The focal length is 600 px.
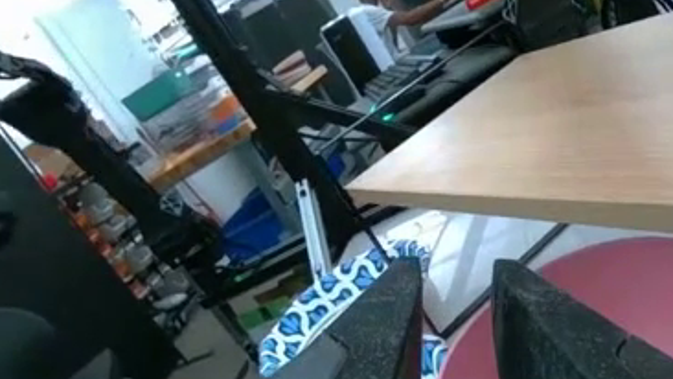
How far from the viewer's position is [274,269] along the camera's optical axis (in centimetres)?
106.3

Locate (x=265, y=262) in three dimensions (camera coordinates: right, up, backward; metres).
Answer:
(-0.122, -0.129, -1.083)

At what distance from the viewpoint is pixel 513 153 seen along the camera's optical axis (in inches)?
11.89

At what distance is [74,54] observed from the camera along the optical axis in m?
3.856

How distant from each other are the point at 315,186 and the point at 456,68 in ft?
2.076

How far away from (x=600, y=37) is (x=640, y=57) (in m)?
0.093

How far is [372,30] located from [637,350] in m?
2.490

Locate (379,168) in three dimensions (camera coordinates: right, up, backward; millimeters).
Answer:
(32, 15, -435)

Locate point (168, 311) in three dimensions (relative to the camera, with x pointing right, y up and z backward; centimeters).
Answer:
(-103.7, -76.2, -386.6)

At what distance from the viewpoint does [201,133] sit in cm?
311.0

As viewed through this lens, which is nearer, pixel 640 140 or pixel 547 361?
pixel 547 361

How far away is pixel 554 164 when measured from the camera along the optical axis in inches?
10.17

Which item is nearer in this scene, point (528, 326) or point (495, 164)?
point (528, 326)

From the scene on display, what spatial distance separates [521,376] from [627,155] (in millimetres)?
165

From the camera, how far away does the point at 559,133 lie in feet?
0.947

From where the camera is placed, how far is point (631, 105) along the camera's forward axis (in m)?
0.266

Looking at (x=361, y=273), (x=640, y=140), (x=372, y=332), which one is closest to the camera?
(x=372, y=332)

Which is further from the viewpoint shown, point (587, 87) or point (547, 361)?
point (587, 87)

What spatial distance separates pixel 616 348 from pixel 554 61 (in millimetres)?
386

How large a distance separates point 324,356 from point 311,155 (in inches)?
30.60

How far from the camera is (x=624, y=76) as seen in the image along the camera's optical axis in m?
0.305

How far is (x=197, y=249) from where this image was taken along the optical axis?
3.526 feet

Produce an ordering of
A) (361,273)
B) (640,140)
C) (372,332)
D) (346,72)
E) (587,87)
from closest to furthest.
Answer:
(372,332), (640,140), (587,87), (361,273), (346,72)
